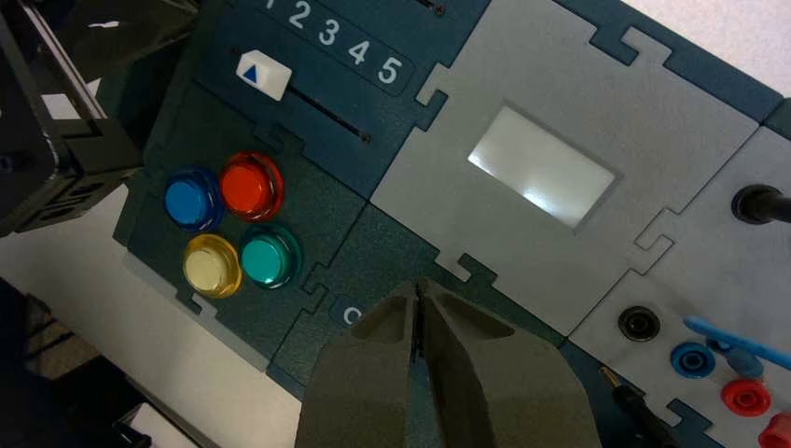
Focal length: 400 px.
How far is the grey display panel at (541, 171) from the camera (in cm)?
14.1
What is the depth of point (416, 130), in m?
0.16
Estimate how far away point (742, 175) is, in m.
0.13
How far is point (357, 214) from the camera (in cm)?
17.3
